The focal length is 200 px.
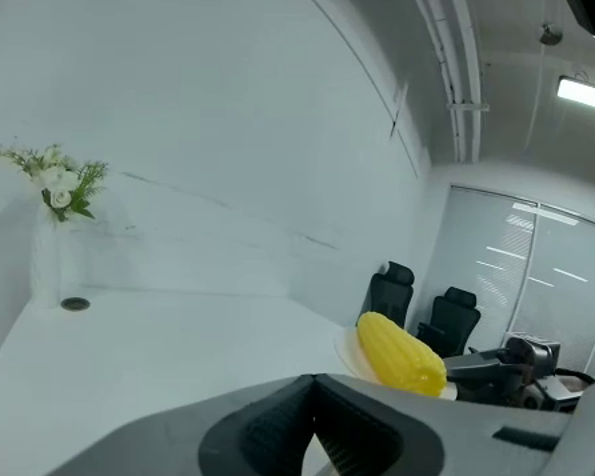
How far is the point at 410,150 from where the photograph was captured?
1796 mm

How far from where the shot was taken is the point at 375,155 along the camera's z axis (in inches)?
52.37

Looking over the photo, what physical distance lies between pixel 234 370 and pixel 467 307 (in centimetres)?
245.2

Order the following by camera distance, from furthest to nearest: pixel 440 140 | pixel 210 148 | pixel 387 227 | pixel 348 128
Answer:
1. pixel 440 140
2. pixel 387 227
3. pixel 348 128
4. pixel 210 148

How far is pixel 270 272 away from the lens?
875 mm

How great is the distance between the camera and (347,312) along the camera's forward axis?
1500 millimetres

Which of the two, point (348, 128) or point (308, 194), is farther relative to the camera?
point (348, 128)

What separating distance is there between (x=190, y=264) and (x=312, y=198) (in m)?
0.620

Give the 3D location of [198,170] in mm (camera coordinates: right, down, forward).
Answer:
(-307, -219, 601)

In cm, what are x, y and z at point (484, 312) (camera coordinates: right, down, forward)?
(216.4, 76.3, 166.9)

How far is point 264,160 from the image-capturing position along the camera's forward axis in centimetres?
76.3

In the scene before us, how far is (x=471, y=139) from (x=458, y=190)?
662 millimetres

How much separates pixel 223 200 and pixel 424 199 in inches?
105.22

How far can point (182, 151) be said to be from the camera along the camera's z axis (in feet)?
1.824

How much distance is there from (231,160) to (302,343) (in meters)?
0.632

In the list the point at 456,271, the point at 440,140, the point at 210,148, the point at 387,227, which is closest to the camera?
the point at 210,148

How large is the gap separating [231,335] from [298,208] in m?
0.621

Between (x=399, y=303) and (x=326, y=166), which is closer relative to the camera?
(x=326, y=166)

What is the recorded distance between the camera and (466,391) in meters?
0.145

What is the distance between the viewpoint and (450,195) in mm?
2273

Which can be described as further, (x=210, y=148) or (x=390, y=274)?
(x=390, y=274)

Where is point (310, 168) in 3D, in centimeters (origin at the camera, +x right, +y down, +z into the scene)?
(5.6, -32.2, 93.2)

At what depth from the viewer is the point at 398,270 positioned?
1.783 m
